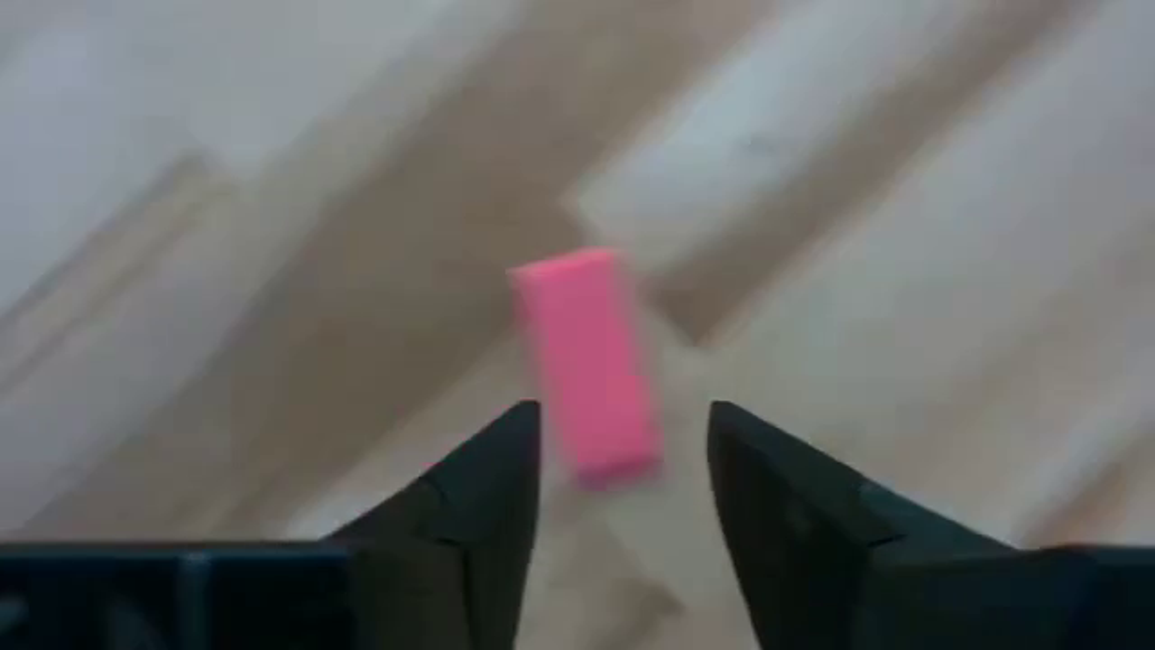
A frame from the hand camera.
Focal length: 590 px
Prompt: What width must the gripper clear to close on the pink eraser?
Response: 0.023 metres

